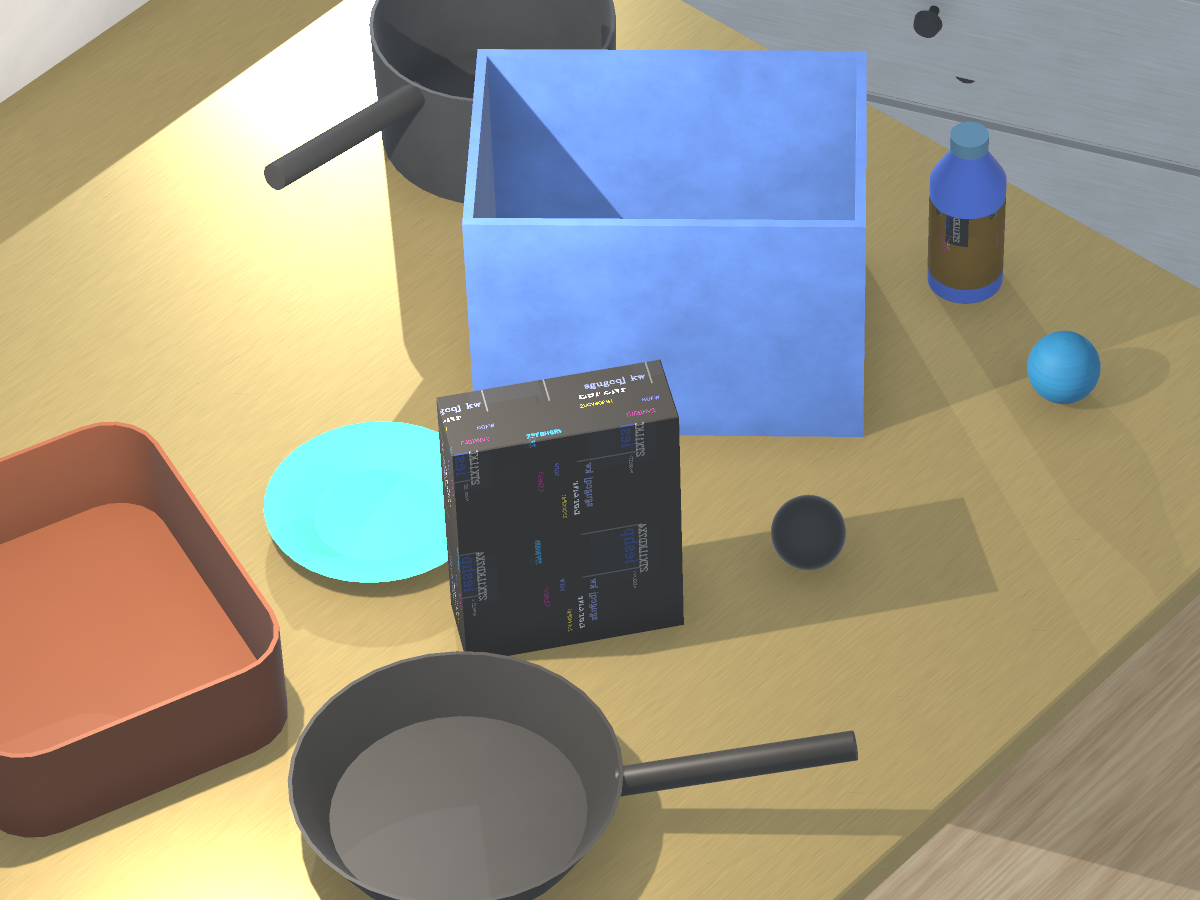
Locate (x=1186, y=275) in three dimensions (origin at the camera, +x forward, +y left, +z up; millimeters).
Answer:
(4986, -590, 175)

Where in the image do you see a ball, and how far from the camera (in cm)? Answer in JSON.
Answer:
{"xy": [808, 532], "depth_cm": 369.2}

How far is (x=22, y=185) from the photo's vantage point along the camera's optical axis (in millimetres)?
4063

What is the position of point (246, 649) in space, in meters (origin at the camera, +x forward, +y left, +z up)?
(3.687, 0.263, -0.148)

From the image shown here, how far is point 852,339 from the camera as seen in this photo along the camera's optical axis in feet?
12.327

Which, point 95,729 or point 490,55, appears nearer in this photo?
point 95,729

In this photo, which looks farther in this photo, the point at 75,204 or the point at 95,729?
the point at 75,204

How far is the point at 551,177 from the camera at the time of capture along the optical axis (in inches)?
153.99

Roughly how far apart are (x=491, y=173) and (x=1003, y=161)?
46.92 inches

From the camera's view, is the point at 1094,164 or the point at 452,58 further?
the point at 1094,164

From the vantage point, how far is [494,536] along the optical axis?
11.766 ft

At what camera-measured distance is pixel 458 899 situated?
351.1 cm

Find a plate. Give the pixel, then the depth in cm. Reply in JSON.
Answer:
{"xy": [361, 503], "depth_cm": 379.0}

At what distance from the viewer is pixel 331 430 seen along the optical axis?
12.548 ft

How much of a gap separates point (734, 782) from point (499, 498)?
0.268 meters

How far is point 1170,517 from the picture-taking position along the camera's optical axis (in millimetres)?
3761

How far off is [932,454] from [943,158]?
238 millimetres

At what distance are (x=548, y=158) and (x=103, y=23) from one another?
0.497m

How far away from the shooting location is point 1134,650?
3699 millimetres
